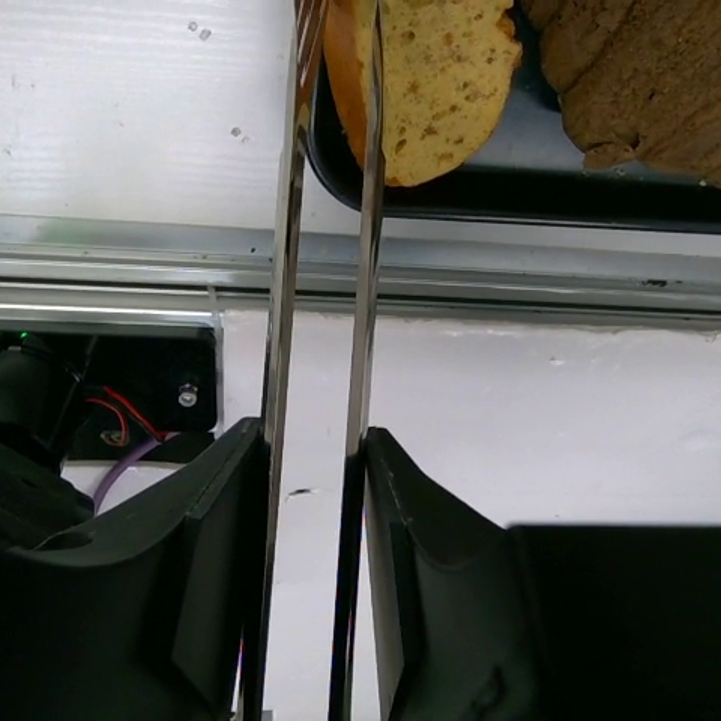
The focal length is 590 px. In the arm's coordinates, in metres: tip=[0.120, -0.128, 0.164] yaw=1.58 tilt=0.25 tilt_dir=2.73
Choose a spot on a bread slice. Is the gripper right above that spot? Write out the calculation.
Bread slice: pixel (449, 51)
Going straight down, the gripper lands at: (289, 197)
Gap right in the image ≈ 0.060 m
Gap up in the image ≈ 0.065 m
Image right, in the arm's axes = (cos(yaw), sin(yaw)) = (cos(1.58), sin(1.58)) = (-0.009, 1.000)
Image up, in the arm's axes = (-sin(yaw), cos(yaw)) = (-1.000, -0.009)
Move = gap right * image right + gap up * image up = 0.060 * (-0.009, 1.000) + 0.065 * (-1.000, -0.009) = (-0.066, 0.059) m
Target = tip + move = (0.120, -0.128) + (-0.066, 0.059) = (0.054, -0.069) m
Length of the move = sqrt((-0.066)^2 + 0.059^2) = 0.089 m
Lined up (within 0.02 m)? 0.089 >= 0.02, so no
